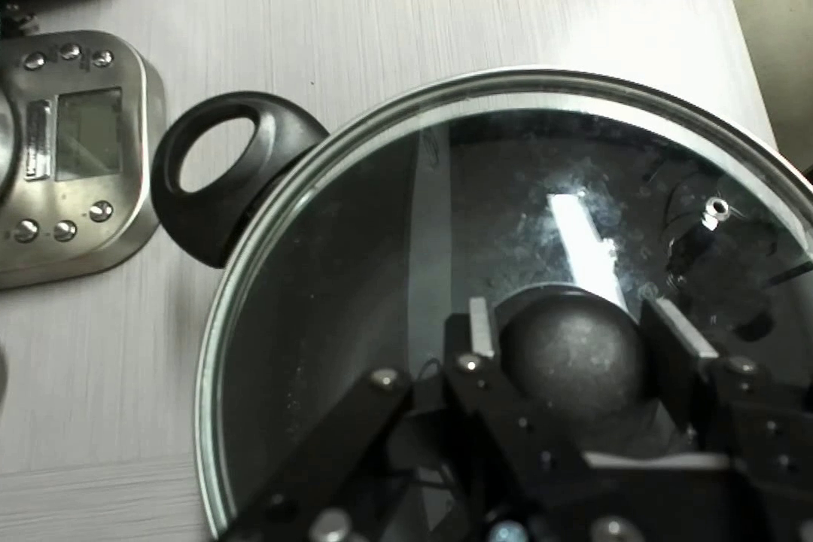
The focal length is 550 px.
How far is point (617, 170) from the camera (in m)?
0.229
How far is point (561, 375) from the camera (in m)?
0.155
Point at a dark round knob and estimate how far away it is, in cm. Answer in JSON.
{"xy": [573, 350], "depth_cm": 15.8}
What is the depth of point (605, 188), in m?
0.228
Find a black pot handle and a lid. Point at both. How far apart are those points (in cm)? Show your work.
Black pot handle: pixel (287, 140), depth: about 25.3 cm
Lid: pixel (344, 249), depth: about 22.5 cm
Difference across the image: about 6.0 cm
Depth difference = 25.3 - 22.5 = 2.8 cm
Total distance = sqrt(difference across the image^2 + depth difference^2) = sqrt(6.0^2 + 2.8^2) = 6.6 cm
